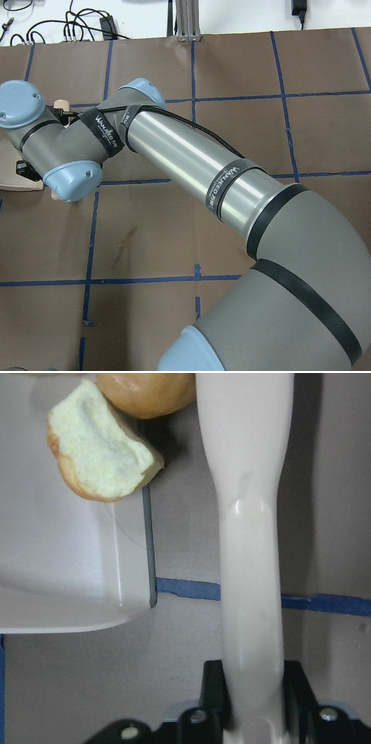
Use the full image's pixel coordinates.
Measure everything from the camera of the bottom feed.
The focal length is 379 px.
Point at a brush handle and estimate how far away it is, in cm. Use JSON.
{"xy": [247, 515], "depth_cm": 14.0}
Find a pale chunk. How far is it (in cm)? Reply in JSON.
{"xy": [101, 448], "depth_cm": 18.7}
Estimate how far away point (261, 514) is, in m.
0.140
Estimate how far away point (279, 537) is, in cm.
20.8
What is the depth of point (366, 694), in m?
0.206
